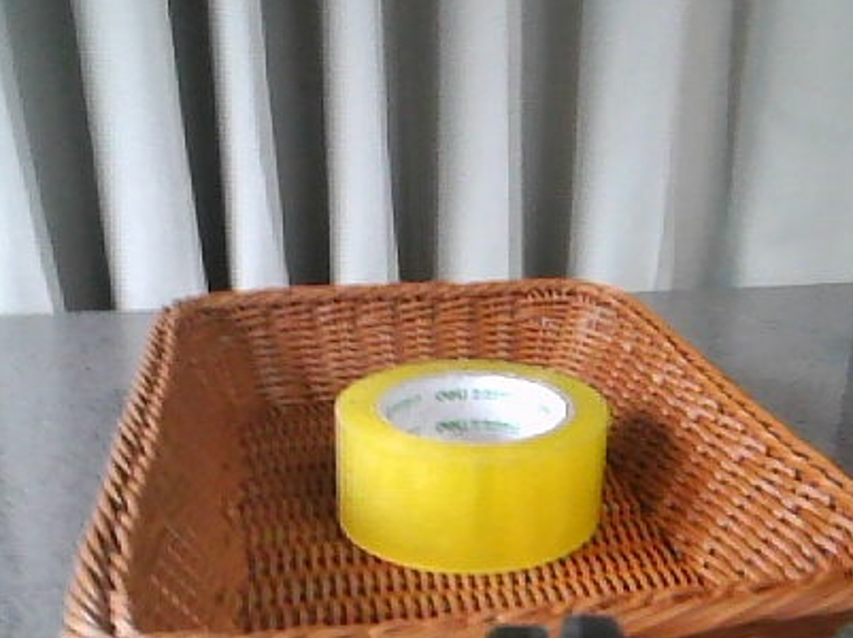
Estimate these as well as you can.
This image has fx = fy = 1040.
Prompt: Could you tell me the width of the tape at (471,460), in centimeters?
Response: Probably around 10.4 cm.

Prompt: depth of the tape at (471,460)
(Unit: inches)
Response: Maybe 14.8 in.

